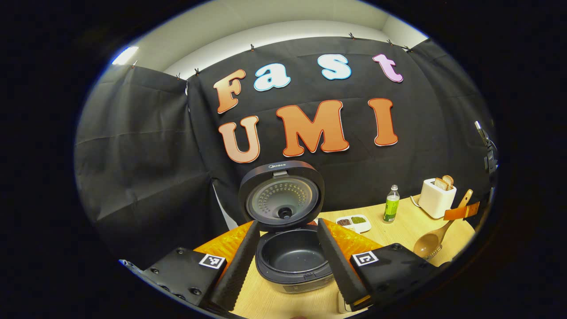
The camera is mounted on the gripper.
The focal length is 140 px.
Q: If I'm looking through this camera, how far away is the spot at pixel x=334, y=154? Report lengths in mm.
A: 714
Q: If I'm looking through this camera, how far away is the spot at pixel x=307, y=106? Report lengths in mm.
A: 700
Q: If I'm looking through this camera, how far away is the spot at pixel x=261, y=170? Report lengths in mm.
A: 321
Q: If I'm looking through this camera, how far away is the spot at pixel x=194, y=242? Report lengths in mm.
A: 675
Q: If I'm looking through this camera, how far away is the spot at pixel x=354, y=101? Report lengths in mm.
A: 623
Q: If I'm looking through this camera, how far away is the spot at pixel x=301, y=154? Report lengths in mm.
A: 766
